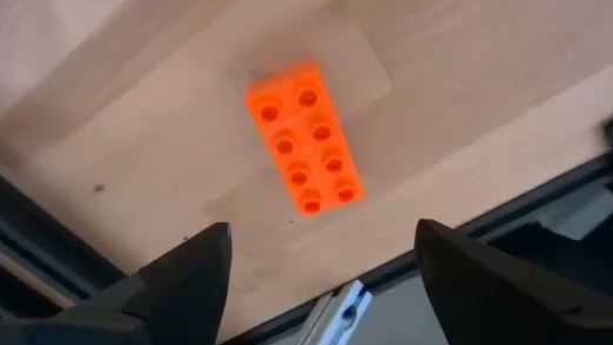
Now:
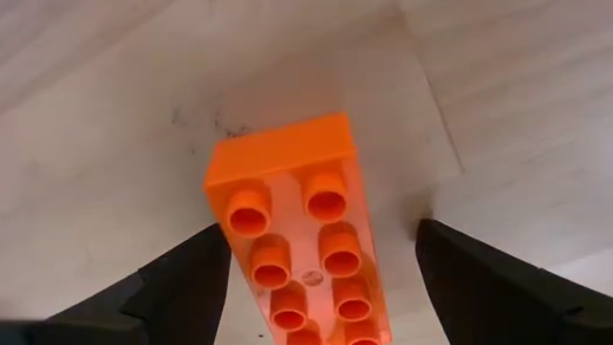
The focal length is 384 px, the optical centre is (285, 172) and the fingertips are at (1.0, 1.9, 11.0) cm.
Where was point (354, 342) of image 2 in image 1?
[339, 191]
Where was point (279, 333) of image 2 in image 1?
[294, 190]
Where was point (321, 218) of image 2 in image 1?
[306, 106]
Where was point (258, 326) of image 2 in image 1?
[287, 212]
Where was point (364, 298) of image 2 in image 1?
[338, 157]
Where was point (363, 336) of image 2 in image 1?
[343, 186]
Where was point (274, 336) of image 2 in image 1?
[295, 194]
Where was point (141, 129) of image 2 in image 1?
[208, 81]
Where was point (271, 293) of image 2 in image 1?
[290, 163]
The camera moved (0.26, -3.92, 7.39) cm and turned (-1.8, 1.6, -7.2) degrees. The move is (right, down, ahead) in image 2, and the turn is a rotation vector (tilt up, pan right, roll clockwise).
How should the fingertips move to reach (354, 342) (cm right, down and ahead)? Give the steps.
In image 1: (339, 191)
Lens distortion: small
Corrected for the turn = (339, 191) rotated by (1.8, -1.6, 7.2) degrees = (326, 185)
Parallax in y = 185 − 342 = -157 px
Pixels from centre = 185 − 172 = 13 px
Depth = (focal length × move down − pixels from centre × move ahead) ÷ parallax = (384 × (-3.92) − 13 × 7.39) ÷ (-157) = (-1505.28 − 96.07) ÷ (-157) = -1601.35 ÷ (-157) = 10.2 cm
Right of the camera = (x − centre x) × depth ÷ focal length = (354 − 285) × 10.2 ÷ 384 = 1.8 cm
Down from the camera = (y − centre y) × depth ÷ focal length = (342 − 172) × 10.2 ÷ 384 = 4.5 cm
Offset = (right, down, depth) − fingertips = (1.8, 4.5, 10.2) − (1.0, 1.9, 11.0) = (0.8, 2.6, -0.8) cm
Between the fingers? no
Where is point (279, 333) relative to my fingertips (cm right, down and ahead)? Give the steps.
In image 1: (294, 190)
Lens distortion: small
Corrected for the turn = (294, 190) rotated by (1.8, -1.6, 7.2) degrees = (282, 178)
Parallax in y = 178 − 333 = -155 px
Pixels from centre = 178 − 172 = 6 px
Depth = (focal length × move down − pixels from centre × move ahead) ÷ parallax = (384 × (-3.92) − 6 × 7.39) ÷ (-155) = (-1505.28 − 44.34) ÷ (-155) = -1549.62 ÷ (-155) = 10.0 cm
Right of the camera = (x − centre x) × depth ÷ focal length = (279 − 285) × 10.0 ÷ 384 = -0.2 cm
Down from the camera = (y − centre y) × depth ÷ focal length = (333 − 172) × 10.0 ÷ 384 = 4.2 cm
Offset = (right, down, depth) − fingertips = (-0.2, 4.2, 10.0) − (1.0, 1.9, 11.0) = (-1.2, 2.3, -1.0) cm
Between the fingers? no
